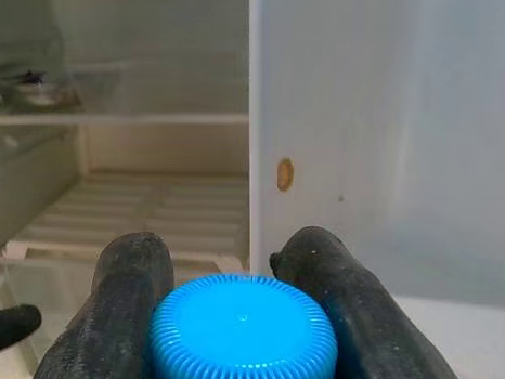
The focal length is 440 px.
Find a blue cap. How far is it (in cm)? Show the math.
Location: (244, 345)
Edges: (154, 370), (334, 370)
Size in the image = 334 - 154 = 180 px
Actual size ~ 2.6 cm
Distance from the camera = focal length * actual size / size in the image = 440 * 2.6 / 180 = 6.4 cm
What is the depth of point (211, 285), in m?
0.078
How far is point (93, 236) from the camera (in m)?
0.505
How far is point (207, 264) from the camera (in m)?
0.481
